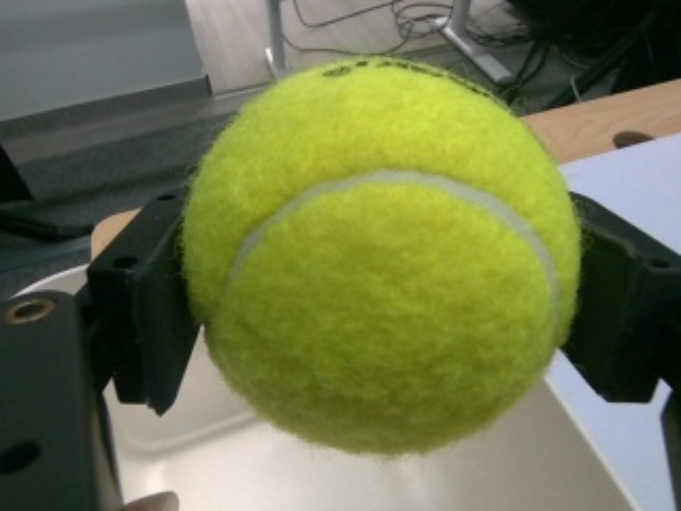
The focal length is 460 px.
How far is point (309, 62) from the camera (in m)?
1.880
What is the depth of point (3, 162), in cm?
111.3
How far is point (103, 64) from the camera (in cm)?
156.2
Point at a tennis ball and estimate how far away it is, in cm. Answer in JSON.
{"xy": [381, 239], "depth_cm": 6.5}
